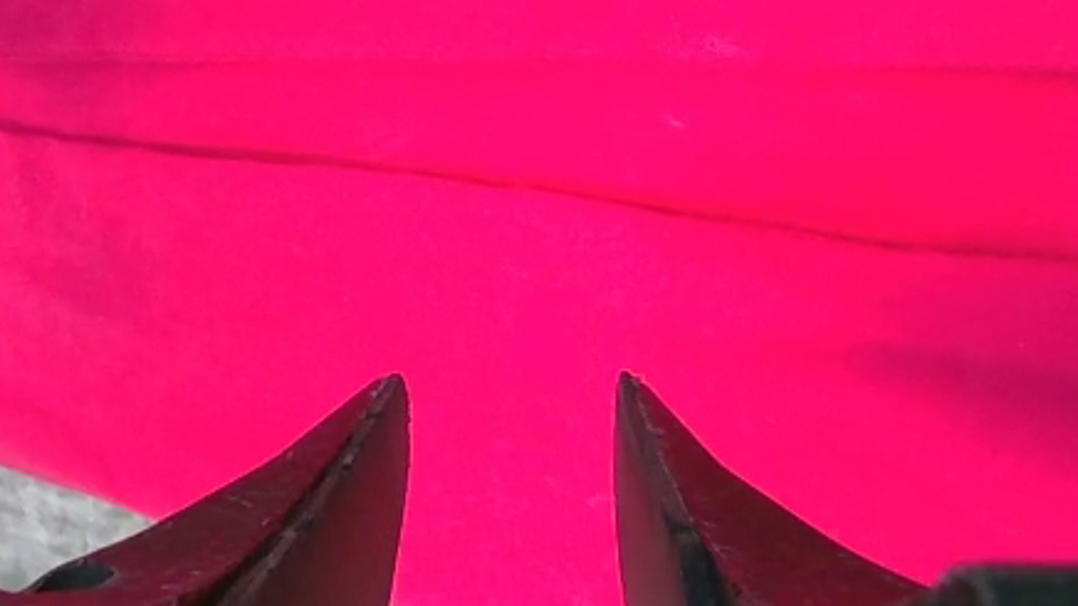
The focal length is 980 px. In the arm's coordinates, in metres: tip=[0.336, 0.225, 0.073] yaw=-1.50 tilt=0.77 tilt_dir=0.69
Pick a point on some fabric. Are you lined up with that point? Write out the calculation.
Fabric: at (822, 65)
Spot straight below the gripper: (655, 309)
Error right in the picture ≈ 0.031 m
Error up in the picture ≈ 0.049 m
Picture right, in the arm's axes = (cos(yaw), sin(yaw)) = (cos(-1.50), sin(-1.50)) = (0.071, -0.997)
Picture up, in the arm's axes = (-sin(yaw), cos(yaw)) = (0.997, 0.071)
Move = error right · picture right + error up · picture up = 0.031 · (0.071, -0.997) + 0.049 · (0.997, 0.071) = (0.051, -0.027) m
Goal = tip + move = (0.336, 0.225) + (0.051, -0.027) = (0.387, 0.198) m
Distance to move = √(0.051² + (-0.027)²) = 0.058 m
Lined up (within 0.02 m)? 0.058 ≥ 0.02, so no
